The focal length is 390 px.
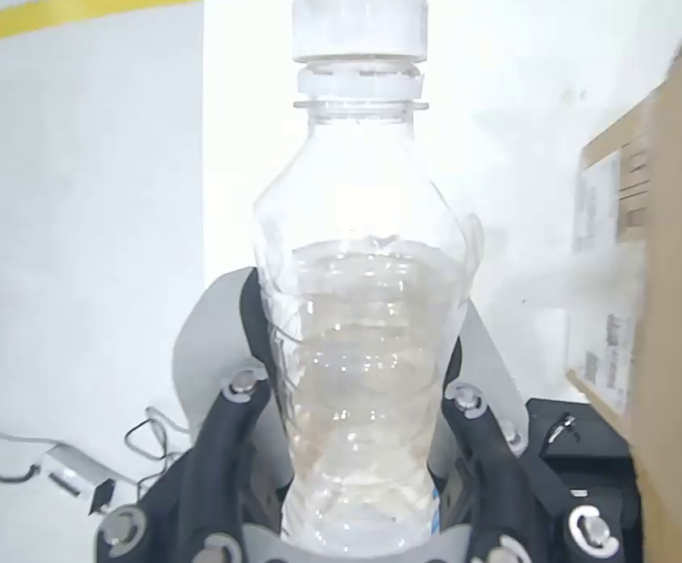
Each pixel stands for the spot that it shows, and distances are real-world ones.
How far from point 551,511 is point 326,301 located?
6.2 cm

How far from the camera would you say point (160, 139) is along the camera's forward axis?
3.889 feet

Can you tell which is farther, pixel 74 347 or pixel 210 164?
pixel 74 347

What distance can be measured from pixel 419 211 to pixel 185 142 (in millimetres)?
1238

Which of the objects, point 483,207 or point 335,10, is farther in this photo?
point 483,207

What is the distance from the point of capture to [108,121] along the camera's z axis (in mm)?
1225

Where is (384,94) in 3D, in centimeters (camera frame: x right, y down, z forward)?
(1.0, -4.2, 8.9)

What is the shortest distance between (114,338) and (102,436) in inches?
14.29

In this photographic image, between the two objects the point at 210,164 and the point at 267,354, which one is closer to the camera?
the point at 267,354

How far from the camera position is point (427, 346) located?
93 mm

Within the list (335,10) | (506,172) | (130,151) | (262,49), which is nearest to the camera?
(335,10)

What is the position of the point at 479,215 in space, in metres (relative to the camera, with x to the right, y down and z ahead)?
(0.147, -0.070, 0.410)

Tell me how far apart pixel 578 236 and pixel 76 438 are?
1.646 meters

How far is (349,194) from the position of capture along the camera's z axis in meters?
0.087

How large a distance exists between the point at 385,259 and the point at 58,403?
168.5cm

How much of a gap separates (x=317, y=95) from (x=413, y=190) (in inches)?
1.22

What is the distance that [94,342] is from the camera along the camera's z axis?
4.260 feet

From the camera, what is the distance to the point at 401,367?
9.2 centimetres

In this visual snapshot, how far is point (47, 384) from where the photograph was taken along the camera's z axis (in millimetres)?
1364

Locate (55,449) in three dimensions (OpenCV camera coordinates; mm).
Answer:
(-1018, 596, 1343)

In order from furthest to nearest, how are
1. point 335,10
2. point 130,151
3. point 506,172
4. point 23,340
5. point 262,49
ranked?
point 23,340, point 130,151, point 262,49, point 506,172, point 335,10

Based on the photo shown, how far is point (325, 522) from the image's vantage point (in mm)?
113

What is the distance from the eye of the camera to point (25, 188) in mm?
1321
